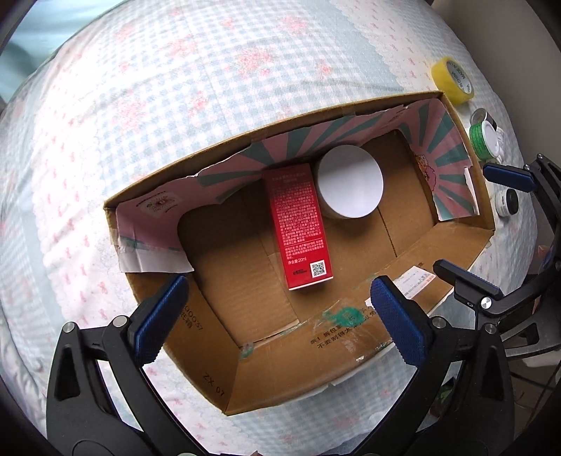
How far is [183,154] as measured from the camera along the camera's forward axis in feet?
0.66

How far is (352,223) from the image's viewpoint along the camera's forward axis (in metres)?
0.22

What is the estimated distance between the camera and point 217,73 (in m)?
0.21

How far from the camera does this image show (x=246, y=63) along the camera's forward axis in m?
0.21

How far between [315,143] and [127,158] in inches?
7.92

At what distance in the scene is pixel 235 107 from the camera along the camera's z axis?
0.21 metres

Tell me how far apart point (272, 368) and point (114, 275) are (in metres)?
0.19

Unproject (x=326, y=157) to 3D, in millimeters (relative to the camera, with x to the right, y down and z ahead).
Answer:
(40, -51, 182)

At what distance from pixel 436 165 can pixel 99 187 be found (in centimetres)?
39.6

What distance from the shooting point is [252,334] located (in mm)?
200

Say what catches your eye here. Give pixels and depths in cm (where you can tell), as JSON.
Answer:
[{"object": "small white jar", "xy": [507, 203]}, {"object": "green-banded white jar", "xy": [486, 140]}, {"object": "yellow tape roll", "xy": [452, 81]}, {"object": "open cardboard box", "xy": [351, 337], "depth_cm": 14.3}, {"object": "red carton", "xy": [300, 225], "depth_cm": 17.7}, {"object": "round white-lidded tin", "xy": [349, 182], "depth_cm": 18.4}]

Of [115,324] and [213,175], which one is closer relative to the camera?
[115,324]

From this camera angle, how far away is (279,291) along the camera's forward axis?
0.21 m

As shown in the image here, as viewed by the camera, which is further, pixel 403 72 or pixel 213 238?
pixel 403 72

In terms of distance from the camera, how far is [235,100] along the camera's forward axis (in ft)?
0.69

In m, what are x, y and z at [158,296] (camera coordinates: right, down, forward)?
(-0.056, 0.037, 0.083)

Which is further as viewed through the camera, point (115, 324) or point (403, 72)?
point (403, 72)

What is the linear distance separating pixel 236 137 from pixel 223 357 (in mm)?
171
